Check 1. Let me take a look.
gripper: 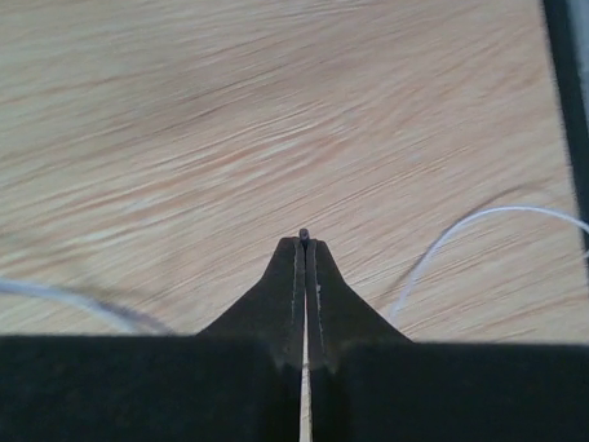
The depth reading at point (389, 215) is 23.5 centimeters.
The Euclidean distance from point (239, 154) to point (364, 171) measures 5.8 centimeters.
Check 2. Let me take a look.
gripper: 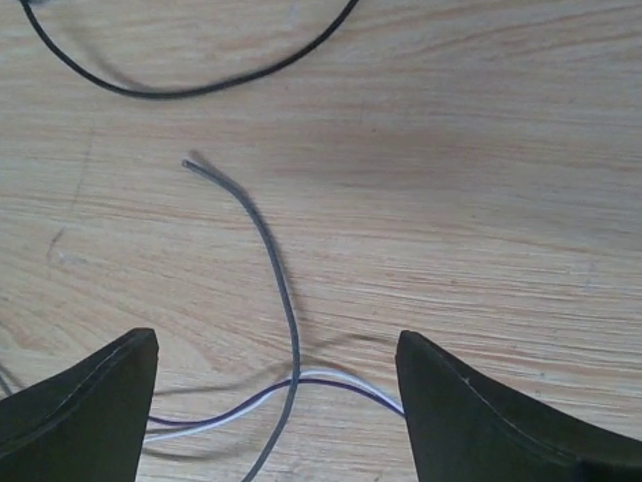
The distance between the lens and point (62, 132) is 21.6 centimeters.
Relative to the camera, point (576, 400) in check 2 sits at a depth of 19.5 centimeters.
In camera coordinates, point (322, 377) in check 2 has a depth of 20.8 centimeters.
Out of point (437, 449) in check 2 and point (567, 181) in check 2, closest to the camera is point (437, 449) in check 2.
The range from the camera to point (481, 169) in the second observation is 19.3 centimeters.
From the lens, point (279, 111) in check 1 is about 20.8 centimeters away.
